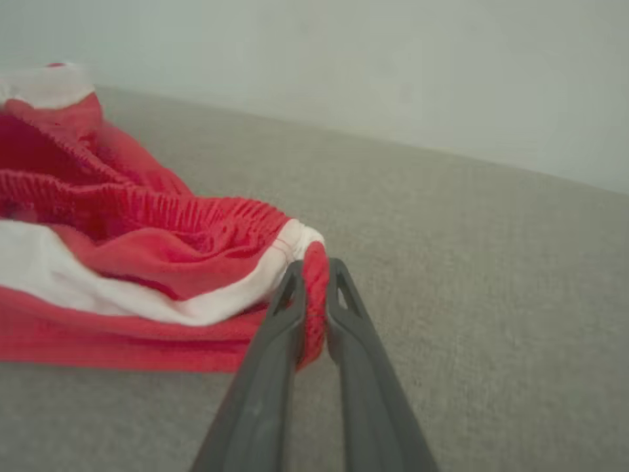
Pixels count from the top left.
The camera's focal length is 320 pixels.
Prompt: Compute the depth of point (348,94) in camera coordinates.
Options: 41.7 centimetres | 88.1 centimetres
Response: 41.7 centimetres

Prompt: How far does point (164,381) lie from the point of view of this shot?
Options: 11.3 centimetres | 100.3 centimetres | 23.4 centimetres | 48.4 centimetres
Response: 11.3 centimetres

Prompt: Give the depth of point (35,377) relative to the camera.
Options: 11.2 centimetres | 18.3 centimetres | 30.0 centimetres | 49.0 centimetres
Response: 11.2 centimetres

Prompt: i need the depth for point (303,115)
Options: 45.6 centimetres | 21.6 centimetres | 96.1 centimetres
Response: 45.6 centimetres

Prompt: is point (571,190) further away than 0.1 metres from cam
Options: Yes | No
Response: Yes

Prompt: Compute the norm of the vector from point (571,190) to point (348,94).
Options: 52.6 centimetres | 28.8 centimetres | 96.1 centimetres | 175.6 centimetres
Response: 28.8 centimetres

